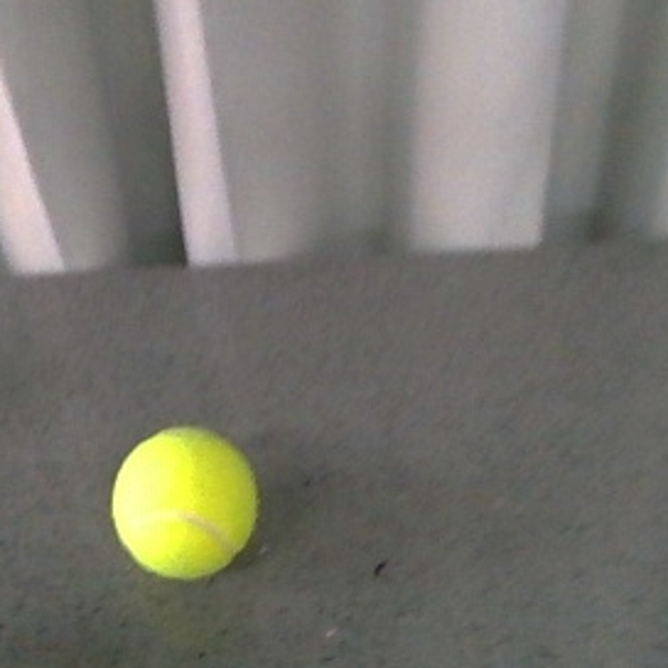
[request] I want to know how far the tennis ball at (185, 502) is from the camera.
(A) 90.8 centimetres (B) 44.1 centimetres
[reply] (B)
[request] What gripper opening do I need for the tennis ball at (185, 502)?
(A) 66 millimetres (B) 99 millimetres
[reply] (A)
